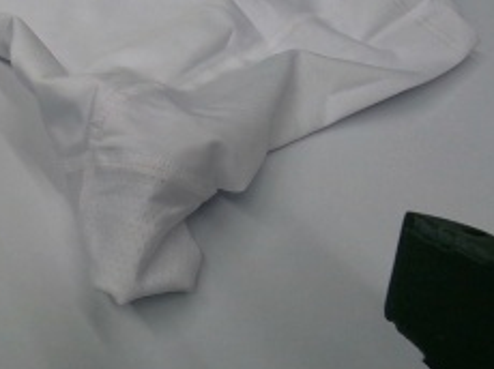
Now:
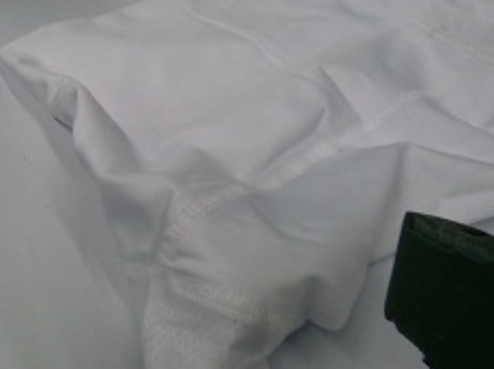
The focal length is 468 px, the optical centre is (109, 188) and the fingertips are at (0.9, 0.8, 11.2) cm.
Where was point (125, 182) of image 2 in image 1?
[58, 83]
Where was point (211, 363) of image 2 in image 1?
[135, 214]
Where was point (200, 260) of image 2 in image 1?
[122, 135]
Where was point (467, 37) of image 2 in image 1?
out of view
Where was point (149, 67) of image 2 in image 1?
[79, 6]
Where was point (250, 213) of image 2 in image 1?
[165, 100]
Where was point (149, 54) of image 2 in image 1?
out of view
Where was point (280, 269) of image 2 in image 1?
[190, 137]
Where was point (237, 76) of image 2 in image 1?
[158, 10]
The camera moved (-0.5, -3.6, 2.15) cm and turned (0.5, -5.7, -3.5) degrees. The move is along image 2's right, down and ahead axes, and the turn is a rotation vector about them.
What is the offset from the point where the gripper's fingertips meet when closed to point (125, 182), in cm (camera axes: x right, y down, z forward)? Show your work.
Match in image 1: (58, 83)
Lens distortion: small
With the camera's turn undone = (58, 83) rotated by (-0.5, 5.7, 3.5) degrees = (111, 86)
Shift in y = 86 − 182 = -96 px
Pixels from centre = 86 − 188 = -102 px
Depth = (focal length × move down − pixels from centre × move ahead) ÷ shift = (468 × (-3.6) − (-102) × 2.15) ÷ (-96) = (-1684.8 − (-219.3)) ÷ (-96) = -1465.5 ÷ (-96) = 15.3 cm
Right of the camera = (x − centre x) × depth ÷ focal length = (125 − 109) × 15.3 ÷ 468 = 0.5 cm
Down from the camera = (y − centre y) × depth ÷ focal length = (182 − 188) × 15.3 ÷ 468 = -0.2 cm
Offset = (right, down, depth) − fingertips = (0.5, -0.2, 15.3) − (0.9, 0.8, 11.2) = (-0.4, -1.0, 4.1) cm
Between the fingers? no
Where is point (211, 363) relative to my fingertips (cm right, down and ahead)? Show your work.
Match in image 1: (135, 214)
Lens distortion: small
With the camera's turn undone = (135, 214) rotated by (-0.5, 5.7, 3.5) degrees = (180, 221)
Shift in y = 221 − 363 = -142 px
Pixels from centre = 221 − 188 = 33 px
Depth = (focal length × move down − pixels from centre × move ahead) ÷ shift = (468 × (-3.6) − 33 × 2.15) ÷ (-142) = (-1684.8 − 70.95) ÷ (-142) = -1755.75 ÷ (-142) = 12.4 cm
Right of the camera = (x − centre x) × depth ÷ focal length = (211 − 109) × 12.4 ÷ 468 = 2.7 cm
Down from the camera = (y − centre y) × depth ÷ focal length = (363 − 188) × 12.4 ÷ 468 = 4.6 cm
Offset = (right, down, depth) − fingertips = (2.7, 4.6, 12.4) − (0.9, 0.8, 11.2) = (1.8, 3.8, 1.2) cm
Between the fingers? no
